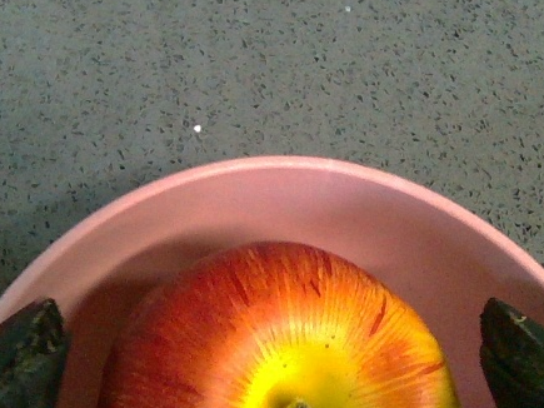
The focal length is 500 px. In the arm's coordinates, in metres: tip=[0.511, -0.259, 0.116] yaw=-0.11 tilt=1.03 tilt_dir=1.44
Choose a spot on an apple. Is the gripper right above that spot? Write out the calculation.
Apple: pixel (279, 377)
Where the gripper would land: (261, 306)
Gap right in the picture ≈ 0.002 m
Gap up in the picture ≈ -0.016 m
Picture right, in the arm's axes = (cos(yaw), sin(yaw)) = (cos(-0.11), sin(-0.11)) = (0.994, -0.110)
Picture up, in the arm's axes = (-sin(yaw), cos(yaw)) = (0.110, 0.994)
Move = gap right × picture right + gap up × picture up = 0.002 × (0.994, -0.110) + (-0.016) × (0.110, 0.994) = (0.000, -0.016) m
New position = tip + move = (0.511, -0.259) + (0.000, -0.016) = (0.511, -0.275) m
Distance to move = √(0.000² + (-0.016)²) = 0.016 m
Lined up (within 0.02 m)? 0.016 < 0.02, so yes
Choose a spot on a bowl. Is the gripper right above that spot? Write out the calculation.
Bowl: pixel (319, 200)
Where the gripper would land: (261, 306)
Gap right in the picture ≈ 0.014 m
Gap up in the picture ≈ 0.026 m
Picture right, in the arm's axes = (cos(yaw), sin(yaw)) = (cos(-0.11), sin(-0.11)) = (0.994, -0.110)
Picture up, in the arm's axes = (-sin(yaw), cos(yaw)) = (0.110, 0.994)
Move = gap right × picture right + gap up × picture up = 0.014 × (0.994, -0.110) + 0.026 × (0.110, 0.994) = (0.017, 0.024) m
New position = tip + move = (0.511, -0.259) + (0.017, 0.024) = (0.528, -0.235) m
Distance to move = √(0.017² + 0.024²) = 0.029 m
Lined up (within 0.02 m)? 0.029 ≥ 0.02, so no
